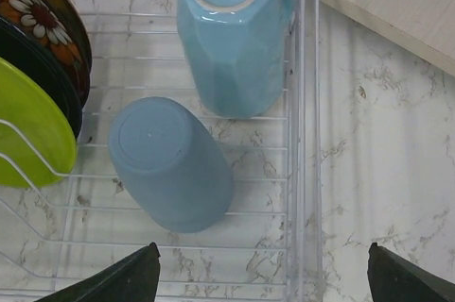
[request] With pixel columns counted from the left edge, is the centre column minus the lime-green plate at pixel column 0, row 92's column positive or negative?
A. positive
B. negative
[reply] A
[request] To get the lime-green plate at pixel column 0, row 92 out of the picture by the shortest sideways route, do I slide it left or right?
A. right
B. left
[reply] B
